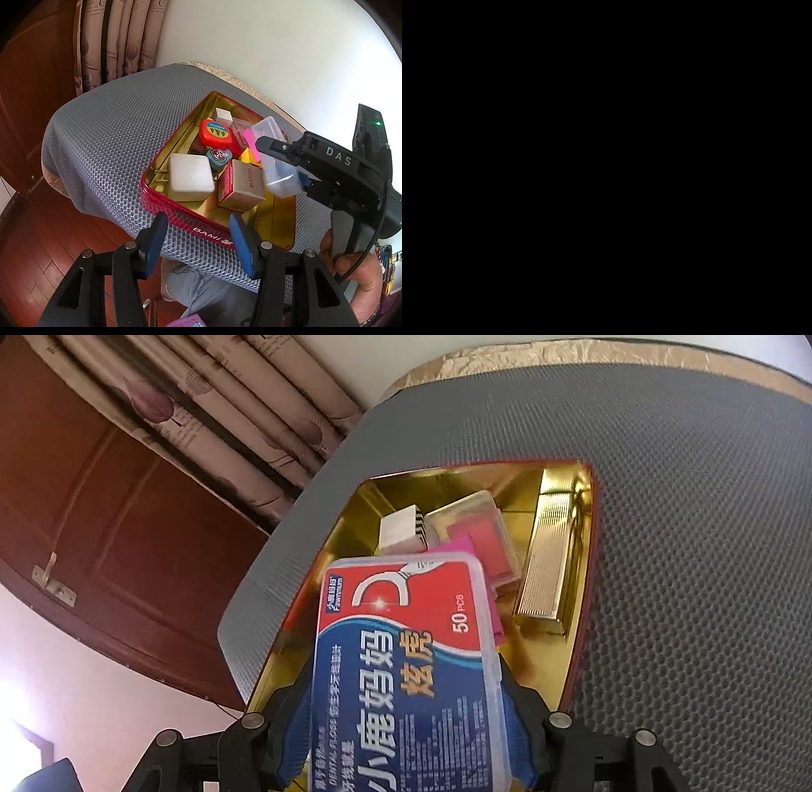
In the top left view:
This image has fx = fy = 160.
Give the 3D distance separating pixel (72, 192) and the MARUBI box at (242, 186).
a) 30.5 centimeters
b) 88.5 centimeters
c) 43.5 centimeters
d) 62.1 centimeters
Answer: c) 43.5 centimeters
Which one is more in the foreground, the table at (113, 130) or the MARUBI box at (242, 186)?
a) the table
b) the MARUBI box
Answer: b) the MARUBI box
Estimate the distance that separates the red round case at (216, 133) and the table at (113, 130).
a) 16.7 centimeters
b) 8.9 centimeters
Answer: a) 16.7 centimeters
Pick the farther one: the red round case at (216, 133) or pixel (212, 184).
a) the red round case at (216, 133)
b) pixel (212, 184)
Answer: a) the red round case at (216, 133)
What's the distance from my viewpoint to the white charger at (190, 177)?
a) 16.8 centimeters
b) 29.3 centimeters
Answer: a) 16.8 centimeters
Depth of pixel (257, 159) from the viewer?
a) 22.7 centimeters
b) 11.1 centimeters
Answer: a) 22.7 centimeters
Please tell me the depth of pixel (72, 192) as seen from the camera.
a) 32.7 centimeters
b) 23.2 centimeters
c) 16.5 centimeters
d) 46.0 centimeters
Answer: a) 32.7 centimeters
